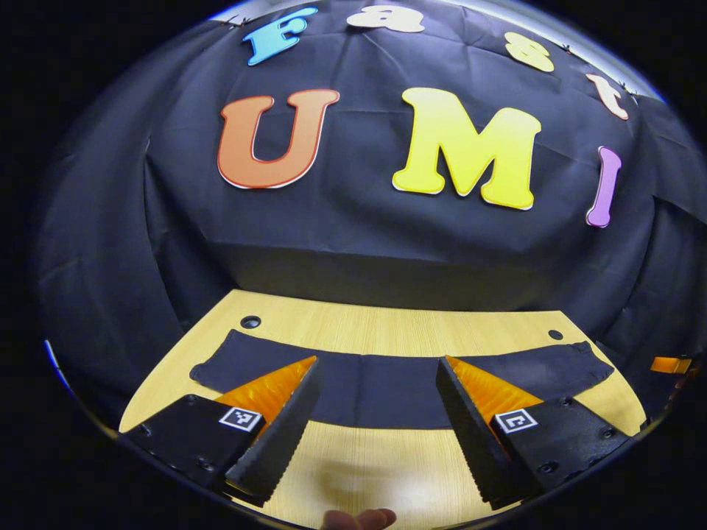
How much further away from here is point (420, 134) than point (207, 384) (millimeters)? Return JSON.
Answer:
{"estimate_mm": 93}
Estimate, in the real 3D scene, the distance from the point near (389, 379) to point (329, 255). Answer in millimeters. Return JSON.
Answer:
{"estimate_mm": 302}
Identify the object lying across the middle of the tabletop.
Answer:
It is a long piece of dark cloth.
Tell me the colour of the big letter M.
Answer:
The letter M is yellow.
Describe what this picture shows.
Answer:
A fisheye view shows two gripper fingers over a light wooden table with a dark cloth on it, in front of a black curtain decorated with colourful letters spelling "Fast UMI".
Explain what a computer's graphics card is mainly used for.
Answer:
A graphics card mainly renders images and video for display on a screen.
